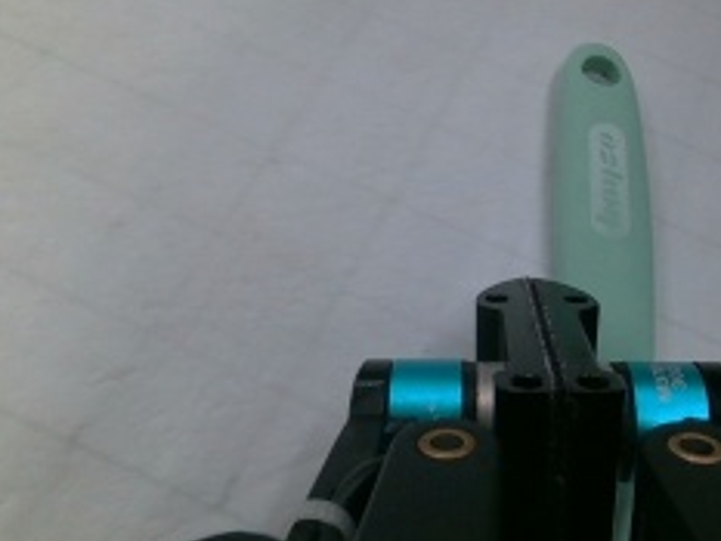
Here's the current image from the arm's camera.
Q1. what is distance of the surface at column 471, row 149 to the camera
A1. The depth is 13.0 cm.

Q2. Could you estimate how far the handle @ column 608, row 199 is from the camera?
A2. About 11.9 cm.

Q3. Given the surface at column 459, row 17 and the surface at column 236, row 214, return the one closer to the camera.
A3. The surface at column 236, row 214 is in front.

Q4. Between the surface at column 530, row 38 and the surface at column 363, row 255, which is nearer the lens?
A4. The surface at column 363, row 255 is nearer the lens.

